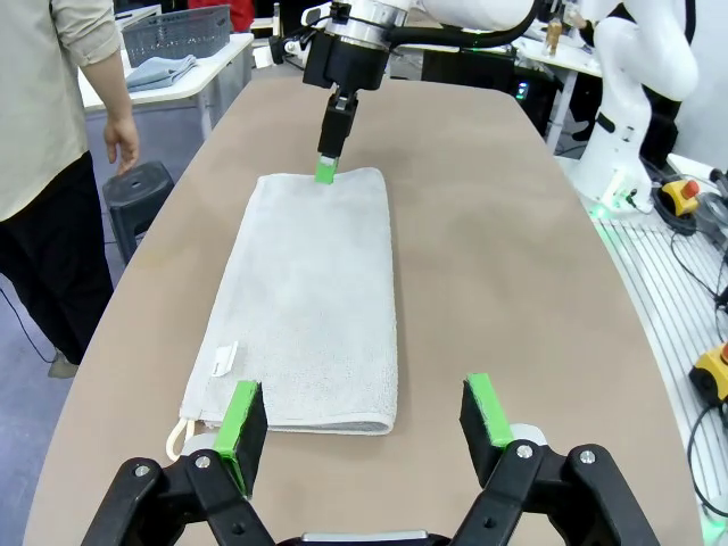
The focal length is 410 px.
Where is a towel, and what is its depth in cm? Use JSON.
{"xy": [313, 296], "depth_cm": 40.9}
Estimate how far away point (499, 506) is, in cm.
8.1
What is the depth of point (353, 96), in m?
0.43
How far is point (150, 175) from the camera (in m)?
1.40
